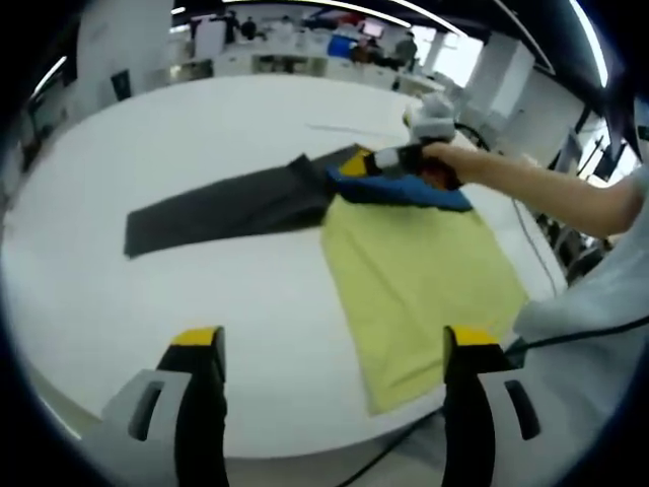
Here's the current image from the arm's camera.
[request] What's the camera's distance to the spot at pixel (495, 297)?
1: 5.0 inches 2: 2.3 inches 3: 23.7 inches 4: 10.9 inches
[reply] 4
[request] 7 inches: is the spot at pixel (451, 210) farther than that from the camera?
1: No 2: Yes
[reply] 2
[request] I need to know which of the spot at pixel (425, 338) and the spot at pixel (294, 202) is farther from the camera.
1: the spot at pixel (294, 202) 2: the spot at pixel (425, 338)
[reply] 1
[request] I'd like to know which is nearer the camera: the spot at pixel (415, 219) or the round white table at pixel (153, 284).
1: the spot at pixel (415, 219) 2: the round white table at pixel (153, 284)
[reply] 2
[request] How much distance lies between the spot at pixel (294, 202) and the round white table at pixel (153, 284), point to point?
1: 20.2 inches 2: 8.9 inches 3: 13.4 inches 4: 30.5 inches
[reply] 2
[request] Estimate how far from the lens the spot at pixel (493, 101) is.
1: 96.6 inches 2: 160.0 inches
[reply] 1
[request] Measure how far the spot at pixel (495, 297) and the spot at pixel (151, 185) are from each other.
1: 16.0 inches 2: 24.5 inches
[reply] 2
